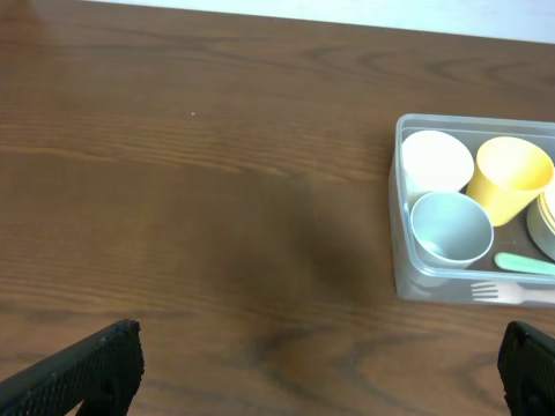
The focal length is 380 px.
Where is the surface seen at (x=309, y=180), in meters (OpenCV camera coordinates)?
(0.041, -0.034, 0.470)

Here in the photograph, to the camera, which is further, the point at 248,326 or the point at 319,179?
the point at 319,179

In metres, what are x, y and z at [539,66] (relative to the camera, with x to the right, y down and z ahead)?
(0.436, -0.237, 0.579)

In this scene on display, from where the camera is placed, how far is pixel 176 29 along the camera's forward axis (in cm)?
65.0

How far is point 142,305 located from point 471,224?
1.101ft

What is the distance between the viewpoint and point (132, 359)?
0.096 meters

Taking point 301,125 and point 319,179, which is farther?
point 301,125

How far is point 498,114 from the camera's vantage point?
0.522m

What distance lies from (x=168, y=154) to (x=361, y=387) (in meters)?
0.359

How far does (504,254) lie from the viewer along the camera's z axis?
15.49 inches

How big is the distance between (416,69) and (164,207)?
43.4 cm

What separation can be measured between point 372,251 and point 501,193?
14.6 centimetres

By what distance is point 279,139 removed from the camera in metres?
0.509

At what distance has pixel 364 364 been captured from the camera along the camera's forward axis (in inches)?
13.82

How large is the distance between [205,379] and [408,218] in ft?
0.777

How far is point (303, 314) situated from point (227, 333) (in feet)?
0.252

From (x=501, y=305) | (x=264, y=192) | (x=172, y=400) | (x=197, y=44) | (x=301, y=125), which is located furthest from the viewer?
(x=197, y=44)

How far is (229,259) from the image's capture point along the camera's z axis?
0.418 meters

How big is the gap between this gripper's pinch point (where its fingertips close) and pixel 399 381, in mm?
298

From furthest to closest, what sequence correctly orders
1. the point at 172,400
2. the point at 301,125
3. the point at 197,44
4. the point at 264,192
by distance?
1. the point at 197,44
2. the point at 301,125
3. the point at 264,192
4. the point at 172,400

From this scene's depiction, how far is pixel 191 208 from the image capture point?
454 mm

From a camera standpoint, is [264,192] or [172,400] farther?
[264,192]

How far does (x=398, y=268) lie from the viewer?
1.229 feet

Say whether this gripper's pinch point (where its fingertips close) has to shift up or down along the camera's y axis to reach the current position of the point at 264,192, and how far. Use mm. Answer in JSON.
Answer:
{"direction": "up", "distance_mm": 53}

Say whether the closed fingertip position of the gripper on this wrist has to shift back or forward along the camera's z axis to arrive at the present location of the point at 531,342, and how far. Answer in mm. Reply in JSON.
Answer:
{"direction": "back", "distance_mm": 18}

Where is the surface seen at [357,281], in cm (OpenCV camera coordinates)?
(8.7, 7.9, 39.6)

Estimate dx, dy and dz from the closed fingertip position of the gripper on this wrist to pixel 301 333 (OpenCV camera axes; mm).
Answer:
(15, 90, 275)
